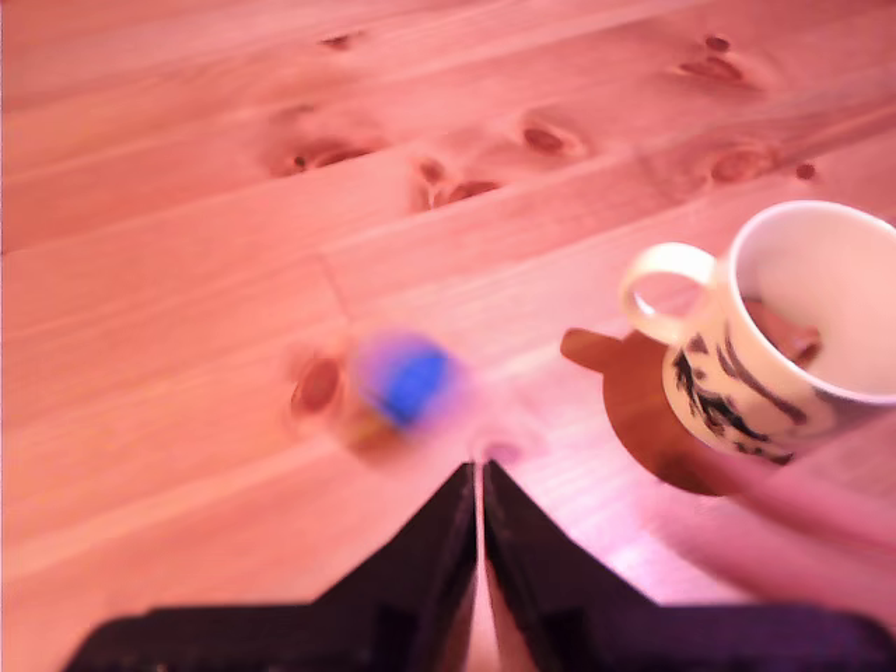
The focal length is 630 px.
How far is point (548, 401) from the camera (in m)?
0.283
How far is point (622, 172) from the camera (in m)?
0.349
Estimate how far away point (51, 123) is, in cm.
33.3
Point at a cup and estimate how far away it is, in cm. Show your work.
Location: (721, 385)
Edge pixels: (744, 226), (818, 444)
Size in the image = sqrt((818 - 744)^2 + (444 - 226)^2) = 230 px
Physical size: about 8.7 cm
Distance from the camera = focal length * physical size / size in the image = 630 * 8.7 / 230 = 23.8 cm
